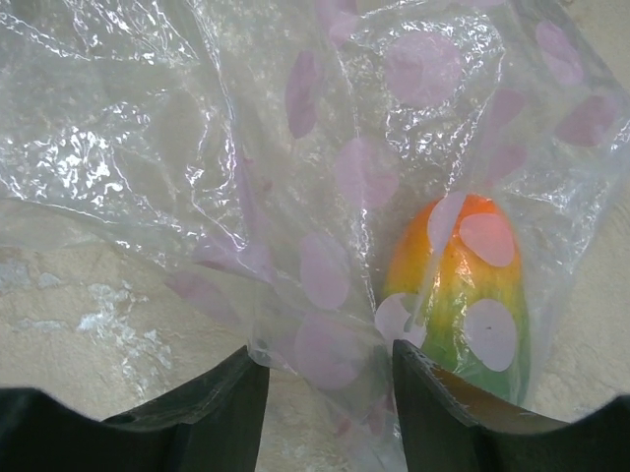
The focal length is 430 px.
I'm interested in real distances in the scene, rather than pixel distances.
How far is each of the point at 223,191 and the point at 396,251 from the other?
0.084 meters

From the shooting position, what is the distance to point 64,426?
39 mm

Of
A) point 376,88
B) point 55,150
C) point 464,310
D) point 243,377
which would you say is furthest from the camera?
point 376,88

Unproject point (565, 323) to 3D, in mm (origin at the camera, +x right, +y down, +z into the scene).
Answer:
(138, 48, 227)

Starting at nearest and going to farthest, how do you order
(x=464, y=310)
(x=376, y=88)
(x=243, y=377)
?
(x=243, y=377) < (x=464, y=310) < (x=376, y=88)

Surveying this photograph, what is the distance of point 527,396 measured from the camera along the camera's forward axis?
21.4cm

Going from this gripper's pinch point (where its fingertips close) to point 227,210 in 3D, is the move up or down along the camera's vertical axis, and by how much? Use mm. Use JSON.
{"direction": "up", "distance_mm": 49}

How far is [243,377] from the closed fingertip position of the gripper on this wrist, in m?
0.052

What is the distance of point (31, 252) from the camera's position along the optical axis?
0.194 meters

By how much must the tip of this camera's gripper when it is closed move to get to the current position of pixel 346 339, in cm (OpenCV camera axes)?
(0.7, 0.2, 1.7)

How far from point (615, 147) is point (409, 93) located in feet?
0.423

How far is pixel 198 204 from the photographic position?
19.9 centimetres

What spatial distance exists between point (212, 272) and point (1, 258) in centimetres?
9.1

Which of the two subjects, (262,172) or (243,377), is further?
(262,172)

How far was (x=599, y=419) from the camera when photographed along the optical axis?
0.037 meters

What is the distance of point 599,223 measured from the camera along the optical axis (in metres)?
0.234

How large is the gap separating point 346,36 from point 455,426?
0.199 metres

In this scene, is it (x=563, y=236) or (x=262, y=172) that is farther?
(x=563, y=236)

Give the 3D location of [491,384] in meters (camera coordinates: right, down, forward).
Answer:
(0.064, 0.054, 0.151)

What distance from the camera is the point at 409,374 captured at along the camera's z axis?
0.352ft

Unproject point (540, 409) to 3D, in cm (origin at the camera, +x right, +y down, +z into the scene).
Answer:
(12.1, 9.3, 22.1)

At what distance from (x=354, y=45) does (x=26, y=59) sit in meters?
0.151

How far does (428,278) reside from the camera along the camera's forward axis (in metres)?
0.162

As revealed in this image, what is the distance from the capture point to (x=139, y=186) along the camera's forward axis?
0.197 metres

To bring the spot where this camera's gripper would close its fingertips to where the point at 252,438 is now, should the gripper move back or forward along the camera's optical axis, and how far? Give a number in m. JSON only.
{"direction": "back", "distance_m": 0.038}

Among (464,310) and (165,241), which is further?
(165,241)

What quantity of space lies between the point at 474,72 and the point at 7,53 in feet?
0.731
